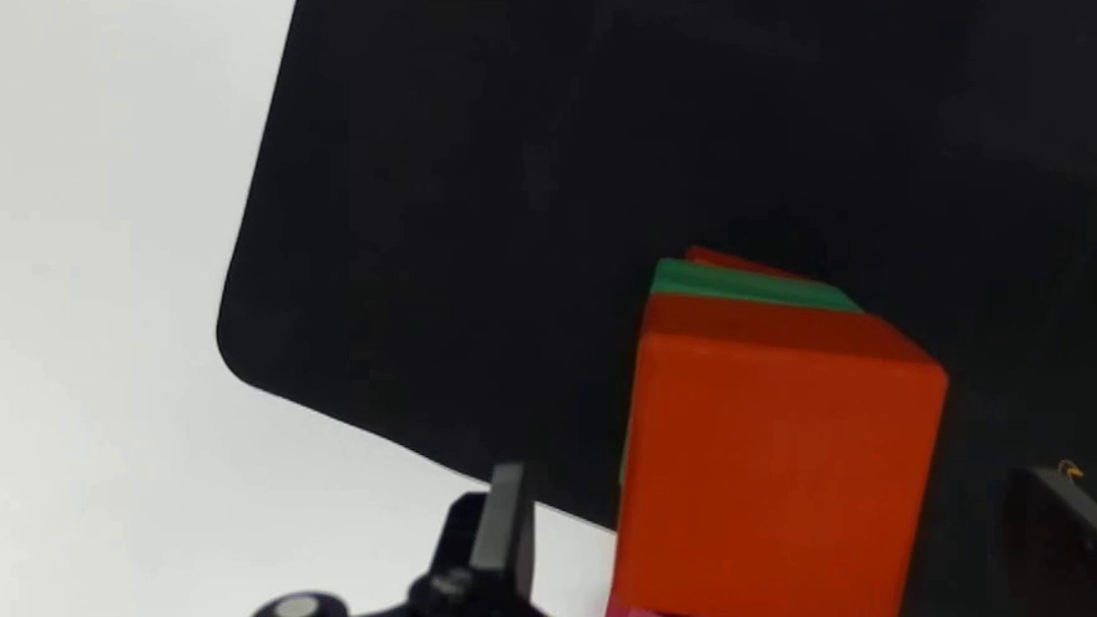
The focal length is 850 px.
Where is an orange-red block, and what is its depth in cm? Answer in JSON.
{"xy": [788, 394], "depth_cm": 13.9}
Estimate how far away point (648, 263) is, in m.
0.29
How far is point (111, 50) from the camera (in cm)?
28.8
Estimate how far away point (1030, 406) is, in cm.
28.6
